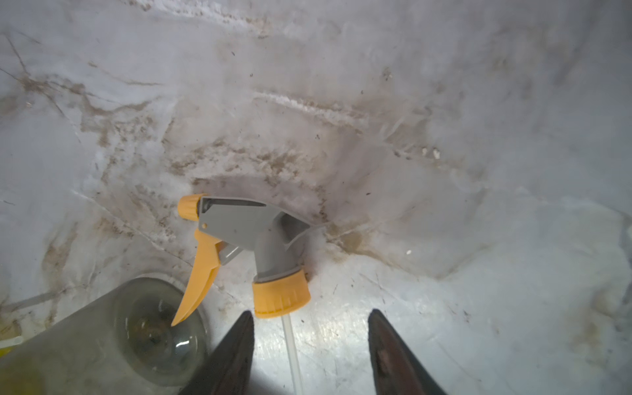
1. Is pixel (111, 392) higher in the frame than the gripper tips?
no
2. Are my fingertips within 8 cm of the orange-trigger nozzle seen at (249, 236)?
yes
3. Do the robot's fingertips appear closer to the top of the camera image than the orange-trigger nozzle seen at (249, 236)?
no
